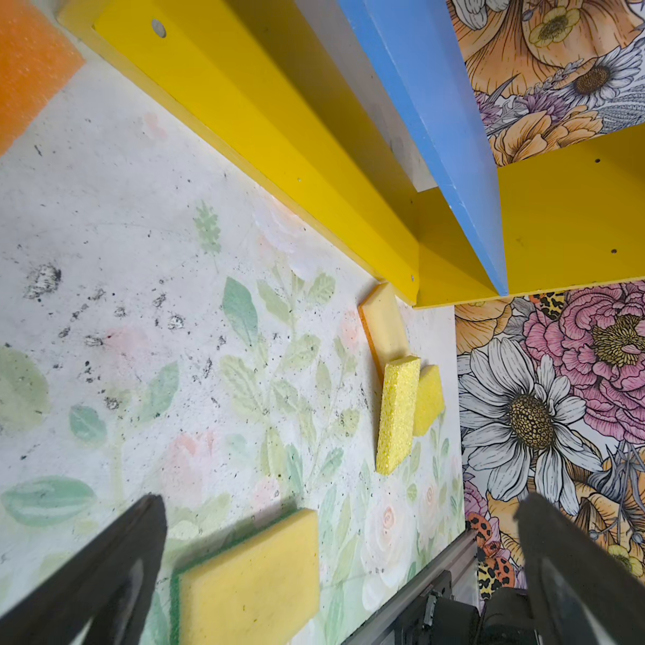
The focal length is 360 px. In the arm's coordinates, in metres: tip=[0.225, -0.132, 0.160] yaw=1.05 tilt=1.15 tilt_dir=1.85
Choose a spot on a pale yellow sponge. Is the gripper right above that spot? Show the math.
Pale yellow sponge: pixel (251, 594)
Where the gripper would land: (69, 472)
Error right in the picture ≈ 0.104 m
Error up in the picture ≈ -0.080 m
Picture right, in the arm's axes = (cos(yaw), sin(yaw)) = (cos(1.05), sin(1.05)) = (0.498, 0.867)
Picture up, in the arm's axes = (-sin(yaw), cos(yaw)) = (-0.867, 0.498)
Move = error right × picture right + error up × picture up = 0.104 × (0.498, 0.867) + (-0.080) × (-0.867, 0.498) = (0.121, 0.050) m
Target = tip + move = (0.225, -0.132) + (0.121, 0.050) = (0.346, -0.082) m
Distance to move = √(0.121² + 0.050²) = 0.131 m
Lined up (within 0.02 m)? 0.131 ≥ 0.02, so no
